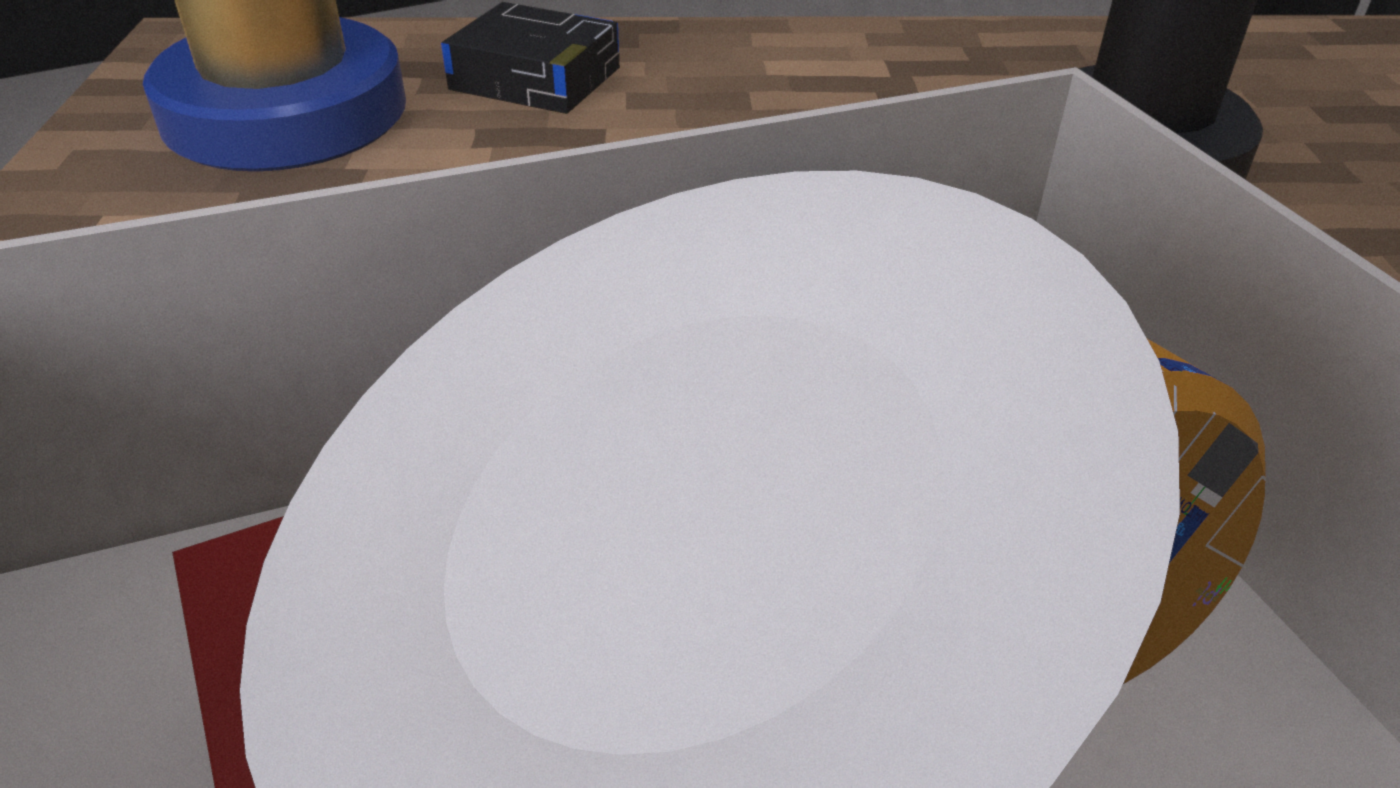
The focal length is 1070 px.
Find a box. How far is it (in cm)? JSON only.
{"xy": [532, 56], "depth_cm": 60.4}
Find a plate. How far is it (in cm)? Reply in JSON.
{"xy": [732, 512], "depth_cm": 22.7}
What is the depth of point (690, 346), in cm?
26.8
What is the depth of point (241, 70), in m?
0.552
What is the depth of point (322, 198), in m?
0.311
